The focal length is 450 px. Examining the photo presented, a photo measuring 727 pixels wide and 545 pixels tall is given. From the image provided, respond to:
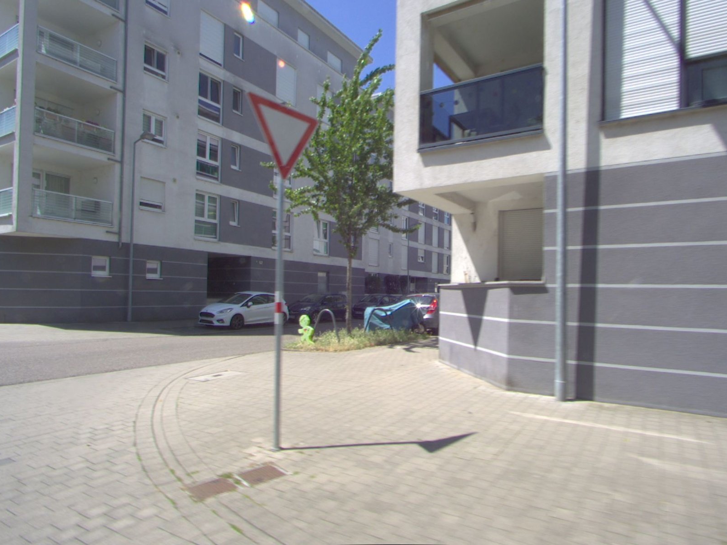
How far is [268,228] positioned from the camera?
2549cm

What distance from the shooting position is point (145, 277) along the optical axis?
19.7 metres

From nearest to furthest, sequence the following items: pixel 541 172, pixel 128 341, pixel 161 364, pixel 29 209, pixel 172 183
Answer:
pixel 541 172 < pixel 161 364 < pixel 128 341 < pixel 29 209 < pixel 172 183

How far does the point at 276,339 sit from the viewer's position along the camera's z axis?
563 inches

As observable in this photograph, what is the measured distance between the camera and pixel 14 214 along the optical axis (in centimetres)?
1630

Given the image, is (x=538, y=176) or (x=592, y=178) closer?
(x=592, y=178)

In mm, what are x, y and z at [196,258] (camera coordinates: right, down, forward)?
(-7862, -646, 21762)

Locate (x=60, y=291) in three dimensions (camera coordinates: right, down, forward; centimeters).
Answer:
(-1138, 70, 1755)

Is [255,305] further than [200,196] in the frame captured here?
No

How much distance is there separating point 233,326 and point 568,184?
14.8 m

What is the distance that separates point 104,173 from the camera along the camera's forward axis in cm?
1937

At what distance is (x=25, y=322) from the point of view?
1682cm

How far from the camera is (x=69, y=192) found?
67.1 ft

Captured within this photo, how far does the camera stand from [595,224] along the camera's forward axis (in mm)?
5789

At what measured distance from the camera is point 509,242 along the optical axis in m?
9.11

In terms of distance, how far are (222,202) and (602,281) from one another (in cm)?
2039

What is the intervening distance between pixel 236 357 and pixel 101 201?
12.9 meters

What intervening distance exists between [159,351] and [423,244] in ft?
124

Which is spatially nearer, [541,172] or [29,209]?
[541,172]

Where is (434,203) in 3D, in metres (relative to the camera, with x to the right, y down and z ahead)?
(1.36, -1.26, 8.48)

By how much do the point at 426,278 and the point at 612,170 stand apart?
42212mm

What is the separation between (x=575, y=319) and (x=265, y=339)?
1020 cm

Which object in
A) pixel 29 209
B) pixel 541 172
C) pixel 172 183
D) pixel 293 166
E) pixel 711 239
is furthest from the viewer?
pixel 172 183
